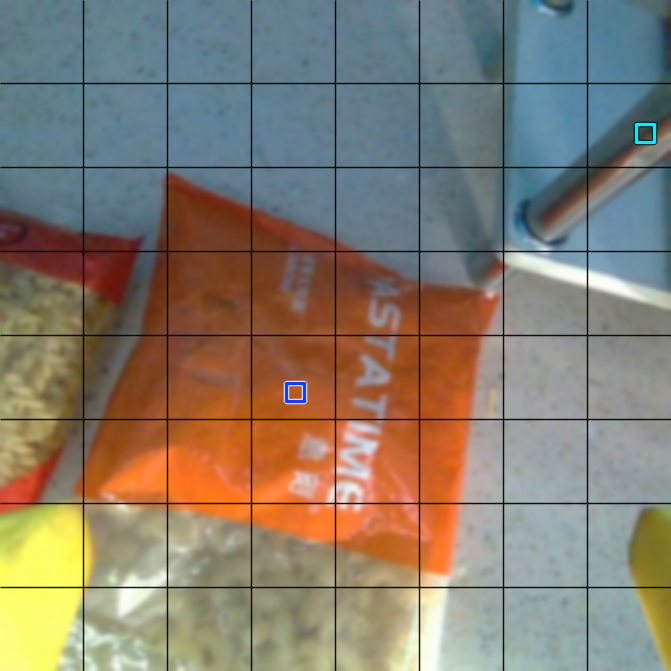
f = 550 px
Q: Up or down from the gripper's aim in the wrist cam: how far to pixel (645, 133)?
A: Up: 4.9 centimetres.
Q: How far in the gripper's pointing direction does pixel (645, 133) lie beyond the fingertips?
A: Roughly 14.4 centimetres.
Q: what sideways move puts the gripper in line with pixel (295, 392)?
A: Left: 2.7 centimetres.
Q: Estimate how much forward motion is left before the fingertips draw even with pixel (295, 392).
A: Roughly 12.7 centimetres.
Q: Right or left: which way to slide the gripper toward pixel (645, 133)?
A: Right.
